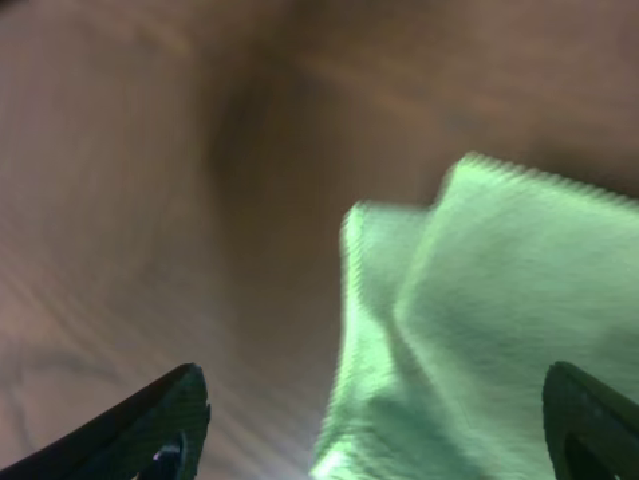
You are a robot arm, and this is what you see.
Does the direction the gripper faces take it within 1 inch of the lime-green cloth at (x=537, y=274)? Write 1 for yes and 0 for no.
0
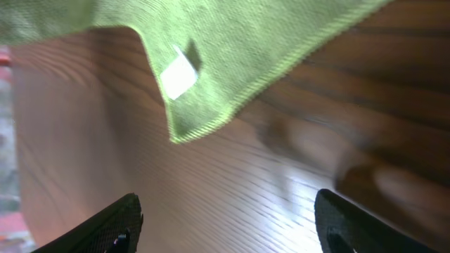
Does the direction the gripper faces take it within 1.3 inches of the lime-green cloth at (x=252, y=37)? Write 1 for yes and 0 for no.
0
